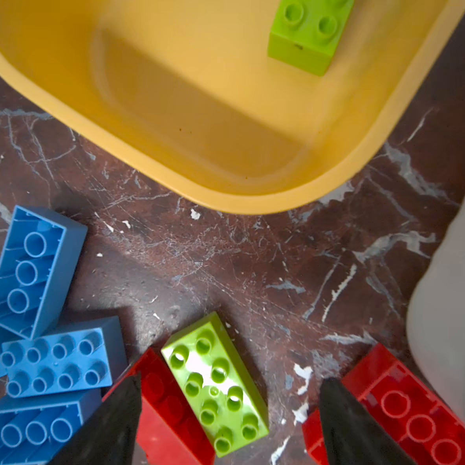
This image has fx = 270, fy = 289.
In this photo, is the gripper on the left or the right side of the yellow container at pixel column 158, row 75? right
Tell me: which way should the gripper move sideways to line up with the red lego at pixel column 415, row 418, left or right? right
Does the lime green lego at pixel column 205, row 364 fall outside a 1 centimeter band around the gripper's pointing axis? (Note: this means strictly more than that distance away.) yes
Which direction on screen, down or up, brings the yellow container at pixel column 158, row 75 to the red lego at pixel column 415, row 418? down
